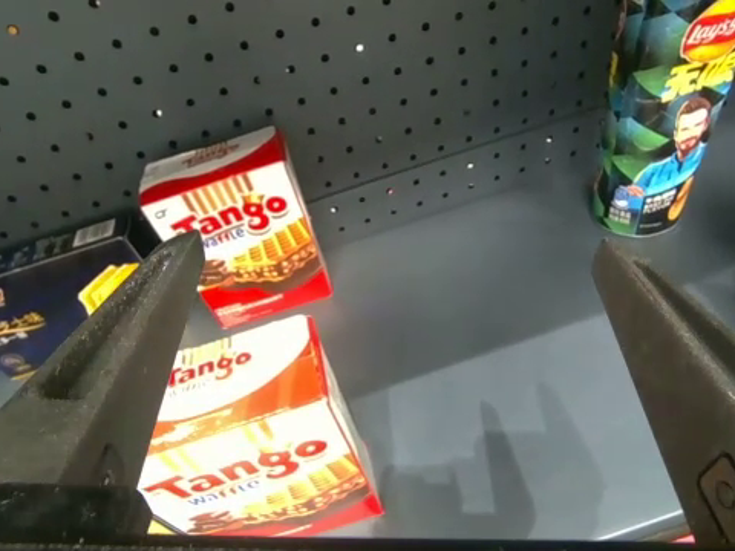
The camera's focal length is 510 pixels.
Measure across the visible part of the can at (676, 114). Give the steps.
True size ≈ 6.7 cm
Endpoints: (610, 101), (713, 122)
Size in the image = √((713 - 610)² + (122 - 101)²) = 105 px
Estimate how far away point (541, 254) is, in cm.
40.8
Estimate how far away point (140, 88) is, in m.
0.332
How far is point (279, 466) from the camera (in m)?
0.219
